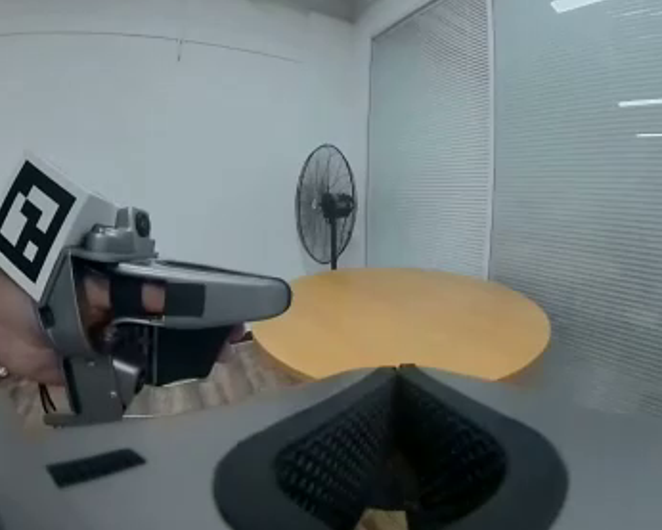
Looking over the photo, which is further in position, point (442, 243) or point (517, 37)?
point (442, 243)

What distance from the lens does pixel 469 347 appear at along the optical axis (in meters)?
0.650

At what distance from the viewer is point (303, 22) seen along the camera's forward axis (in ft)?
5.981

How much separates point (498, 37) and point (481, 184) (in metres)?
0.748

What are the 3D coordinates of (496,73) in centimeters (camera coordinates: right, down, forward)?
(74.6, -89.7, 102.8)

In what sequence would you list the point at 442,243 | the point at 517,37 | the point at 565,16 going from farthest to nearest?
1. the point at 442,243
2. the point at 517,37
3. the point at 565,16

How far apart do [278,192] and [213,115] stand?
26.64 inches

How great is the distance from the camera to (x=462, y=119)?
1257 mm

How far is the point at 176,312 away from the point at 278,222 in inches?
76.71

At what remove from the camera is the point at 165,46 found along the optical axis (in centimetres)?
152.1

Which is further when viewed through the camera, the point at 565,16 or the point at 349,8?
the point at 349,8

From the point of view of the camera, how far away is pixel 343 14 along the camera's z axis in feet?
6.325

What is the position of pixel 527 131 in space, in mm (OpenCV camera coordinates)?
(819, -565, 963)

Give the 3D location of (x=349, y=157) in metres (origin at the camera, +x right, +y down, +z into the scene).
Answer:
(0.126, -0.849, 2.209)

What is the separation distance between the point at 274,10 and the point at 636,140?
7.902ft

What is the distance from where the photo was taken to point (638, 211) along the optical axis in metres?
0.632

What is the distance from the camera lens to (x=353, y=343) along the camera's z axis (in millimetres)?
716

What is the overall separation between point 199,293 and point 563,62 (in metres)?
1.393

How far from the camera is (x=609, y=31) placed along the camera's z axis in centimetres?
54.0

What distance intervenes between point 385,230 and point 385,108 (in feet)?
2.836

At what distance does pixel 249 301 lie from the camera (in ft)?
0.602

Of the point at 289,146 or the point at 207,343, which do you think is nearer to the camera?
the point at 207,343

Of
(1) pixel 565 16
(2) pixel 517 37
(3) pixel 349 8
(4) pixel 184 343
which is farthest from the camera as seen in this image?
(3) pixel 349 8
